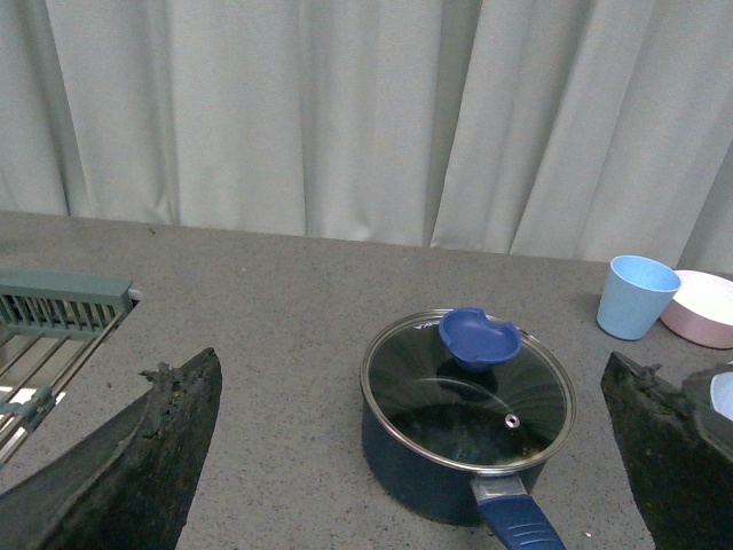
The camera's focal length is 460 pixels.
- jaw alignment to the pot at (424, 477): Right: 1 in and down: 8 in
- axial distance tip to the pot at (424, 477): 5 in
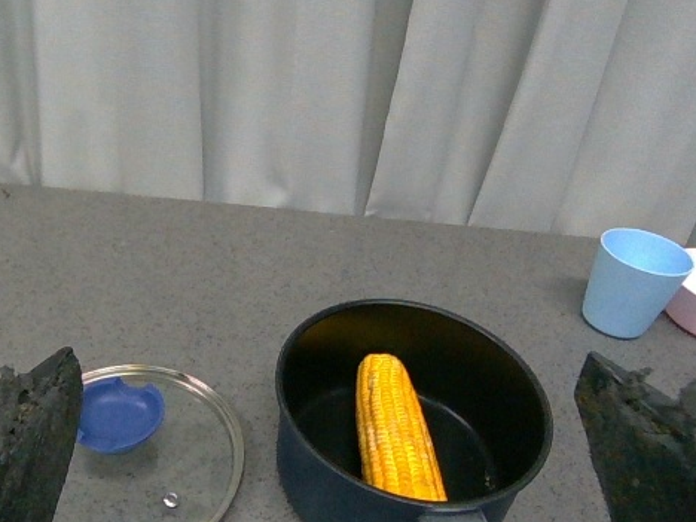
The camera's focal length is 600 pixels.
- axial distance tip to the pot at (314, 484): 6 in
